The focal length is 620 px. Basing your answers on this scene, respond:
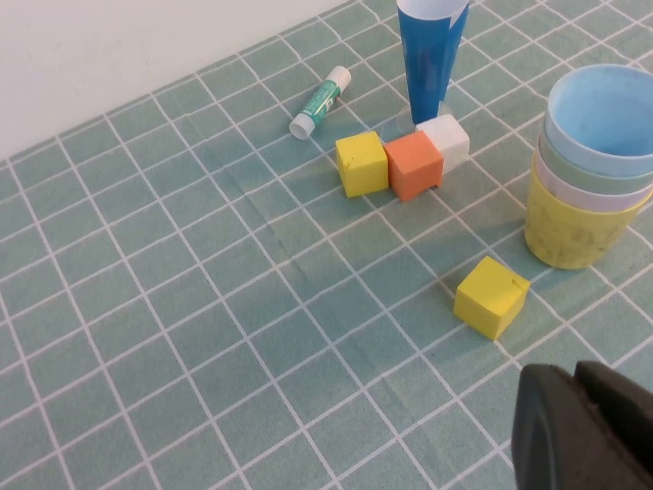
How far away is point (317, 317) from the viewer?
1.496ft

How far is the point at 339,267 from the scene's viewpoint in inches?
18.86

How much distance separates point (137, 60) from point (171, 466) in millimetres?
375

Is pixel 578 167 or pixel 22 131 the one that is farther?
pixel 22 131

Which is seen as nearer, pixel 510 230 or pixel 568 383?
pixel 568 383

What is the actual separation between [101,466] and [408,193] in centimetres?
29.9

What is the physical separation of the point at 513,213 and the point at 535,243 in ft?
0.148

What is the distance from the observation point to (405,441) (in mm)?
401

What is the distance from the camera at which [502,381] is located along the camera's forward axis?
41.8 cm

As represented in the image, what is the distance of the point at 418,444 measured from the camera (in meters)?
0.399

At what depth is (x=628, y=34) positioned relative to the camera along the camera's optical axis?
605 millimetres

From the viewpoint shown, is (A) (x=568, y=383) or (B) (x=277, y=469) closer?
(A) (x=568, y=383)

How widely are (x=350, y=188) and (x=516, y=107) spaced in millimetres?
179

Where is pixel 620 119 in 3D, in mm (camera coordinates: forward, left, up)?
(398, -185, 84)

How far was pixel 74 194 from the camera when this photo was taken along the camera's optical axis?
54.6cm

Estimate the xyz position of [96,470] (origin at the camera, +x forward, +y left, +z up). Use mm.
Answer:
(406, 151, -141)

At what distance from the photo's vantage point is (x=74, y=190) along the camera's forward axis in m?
0.549
